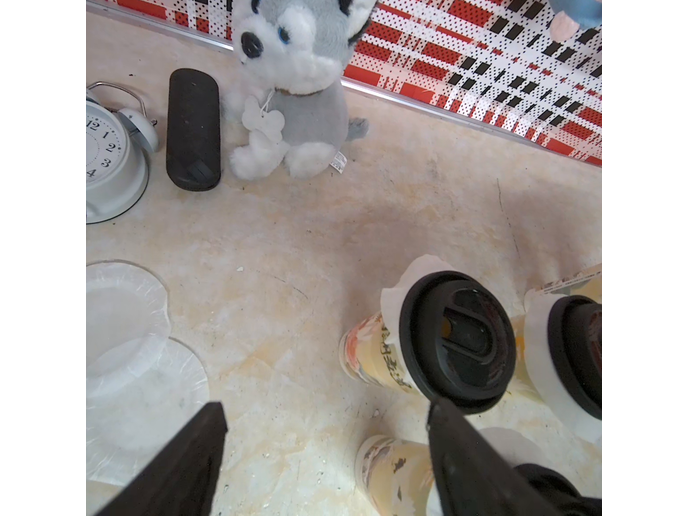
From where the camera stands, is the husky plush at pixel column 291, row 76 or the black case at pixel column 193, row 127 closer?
The husky plush
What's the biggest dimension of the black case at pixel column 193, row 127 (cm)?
15.8 cm
